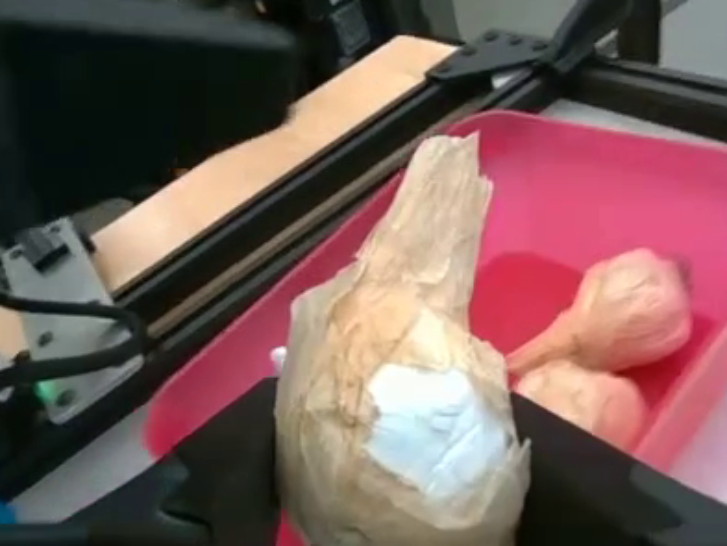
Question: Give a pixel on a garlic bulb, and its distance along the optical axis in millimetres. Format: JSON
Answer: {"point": [404, 406], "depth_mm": 79}

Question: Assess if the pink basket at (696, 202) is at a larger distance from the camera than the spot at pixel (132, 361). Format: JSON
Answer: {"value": false}

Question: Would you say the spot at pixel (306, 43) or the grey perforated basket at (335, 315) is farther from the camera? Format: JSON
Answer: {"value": null}

